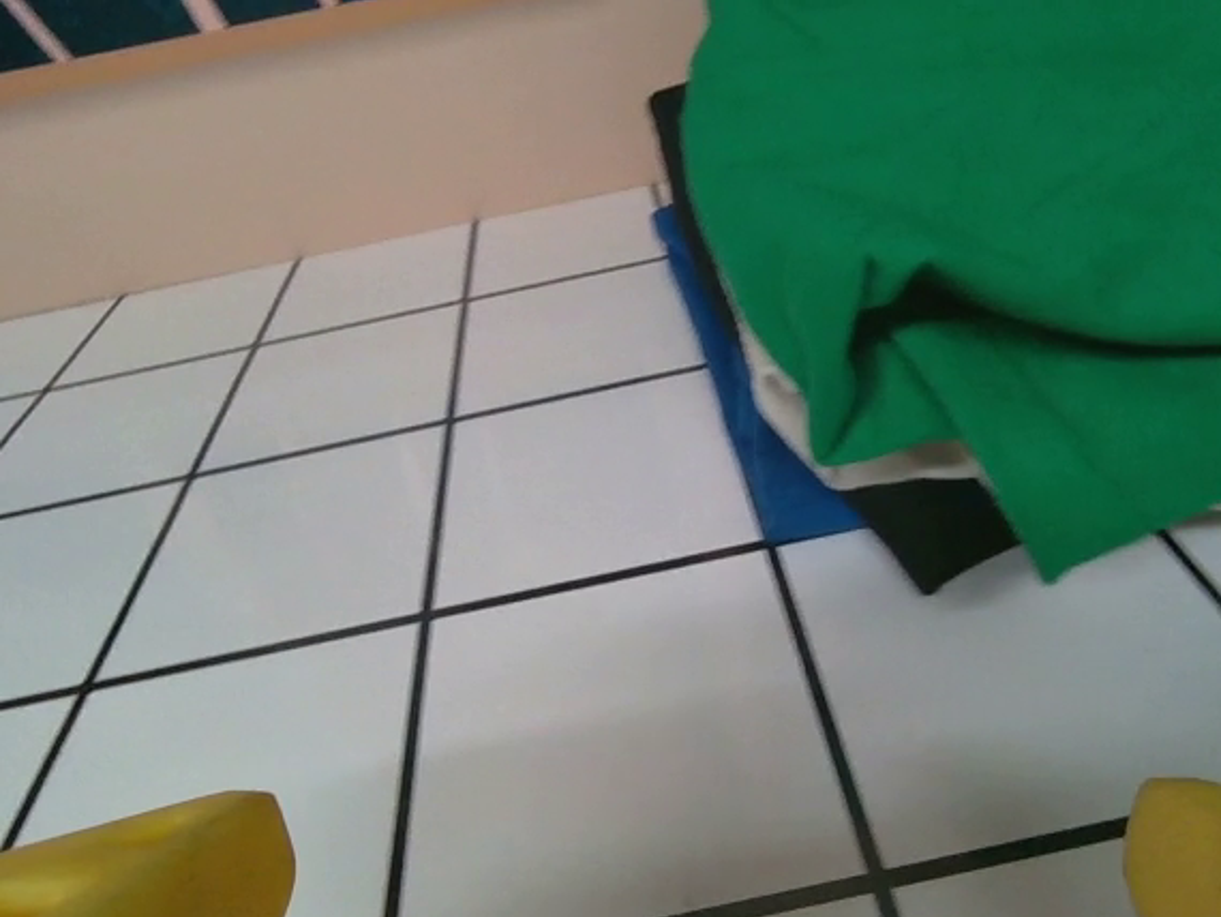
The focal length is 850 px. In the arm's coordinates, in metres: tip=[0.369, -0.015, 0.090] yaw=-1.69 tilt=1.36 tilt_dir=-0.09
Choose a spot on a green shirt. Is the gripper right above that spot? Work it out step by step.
Green shirt: pixel (1029, 234)
Where the gripper would land: below the image
Gap right in the image ~ 0.072 m
Gap up in the image ~ 0.123 m
Image right, in the arm's axes = (cos(yaw), sin(yaw)) = (cos(-1.69), sin(-1.69)) = (-0.119, -0.993)
Image up, in the arm's axes = (-sin(yaw), cos(yaw)) = (0.993, -0.119)
Move = gap right * image right + gap up * image up = 0.072 * (-0.119, -0.993) + 0.123 * (0.993, -0.119) = (0.114, -0.086) m
New position = tip + move = (0.369, -0.015) + (0.114, -0.086) = (0.483, -0.101) m
Distance to move = sqrt(0.114**2 + (-0.086)**2) = 0.143 m
Lined up (within 0.02 m)? 0.143 >= 0.02, so no
